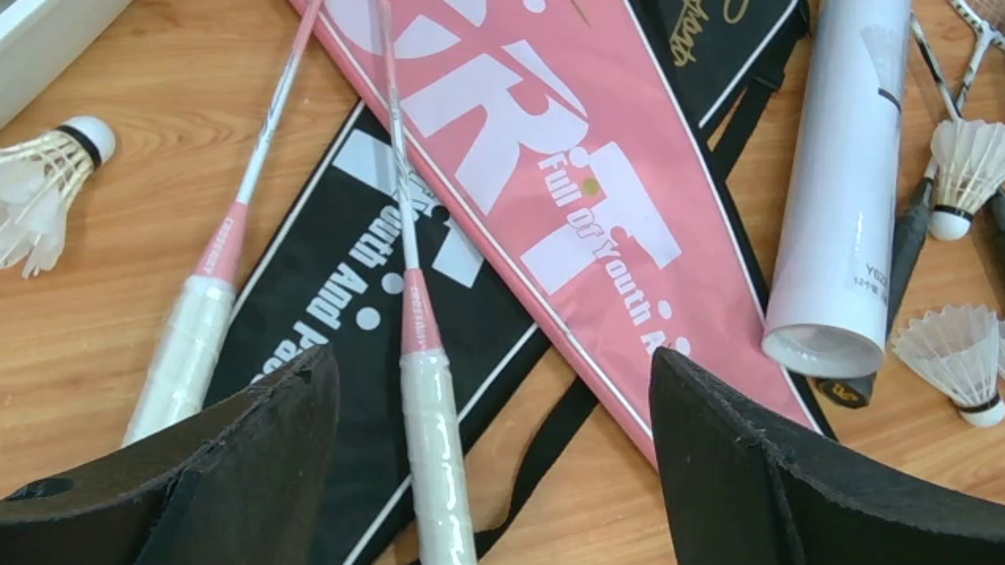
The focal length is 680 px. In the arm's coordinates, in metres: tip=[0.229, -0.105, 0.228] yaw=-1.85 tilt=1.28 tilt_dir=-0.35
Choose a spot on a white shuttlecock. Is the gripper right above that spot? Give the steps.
White shuttlecock: at (0, 193)
Where the gripper would land: (386, 465)
Gap right in the image ≈ -0.182 m
Gap up in the image ≈ 0.105 m
Image right, in the arm's axes = (cos(yaw), sin(yaw)) = (cos(-1.85), sin(-1.85)) = (-0.276, -0.961)
Image up, in the arm's axes = (-sin(yaw), cos(yaw)) = (0.961, -0.276)
Move = gap right × image right + gap up × image up = -0.182 × (-0.276, -0.961) + 0.105 × (0.961, -0.276) = (0.151, 0.146) m
Target = tip + move = (0.229, -0.105) + (0.151, 0.146) = (0.380, 0.041) m
Length of the move = √(0.151² + 0.146²) = 0.210 m
Lined up (within 0.02 m)? 0.210 ≥ 0.02, so no
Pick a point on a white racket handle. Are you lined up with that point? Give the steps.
White racket handle: at (199, 316)
Where the gripper would land: (386, 465)
Gap right in the image ≈ -0.093 m
Gap up in the image ≈ 0.060 m
Image right, in the arm's axes = (cos(yaw), sin(yaw)) = (cos(-1.85), sin(-1.85)) = (-0.276, -0.961)
Image up, in the arm's axes = (-sin(yaw), cos(yaw)) = (0.961, -0.276)
Move = gap right × image right + gap up × image up = -0.093 × (-0.276, -0.961) + 0.060 × (0.961, -0.276) = (0.083, 0.073) m
Target = tip + move = (0.229, -0.105) + (0.083, 0.073) = (0.312, -0.032) m
Length of the move = √(0.083² + 0.073²) = 0.111 m
Lined up (within 0.02 m)? 0.111 ≥ 0.02, so no
